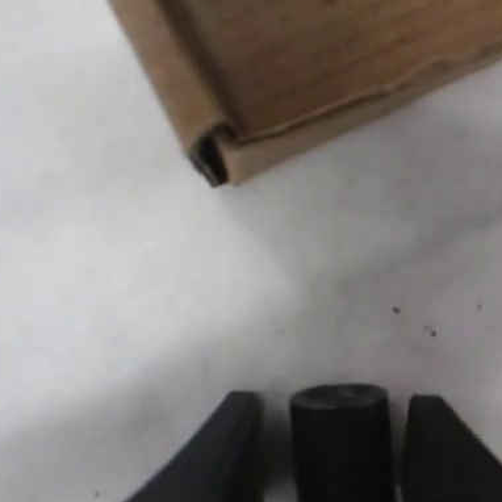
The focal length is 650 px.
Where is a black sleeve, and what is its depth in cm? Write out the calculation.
Location: (347, 498)
Edge pixels: (298, 498), (394, 490)
Size in the image = √((394 - 298)² + (498 - 490)²) = 96 px
Physical size ≈ 1.6 cm
Depth = focal length × physical size / size in the image = 650 × 1.6 / 96 = 10.8 cm
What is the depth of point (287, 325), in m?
0.13
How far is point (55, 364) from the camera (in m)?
0.12
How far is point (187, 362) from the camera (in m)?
0.13
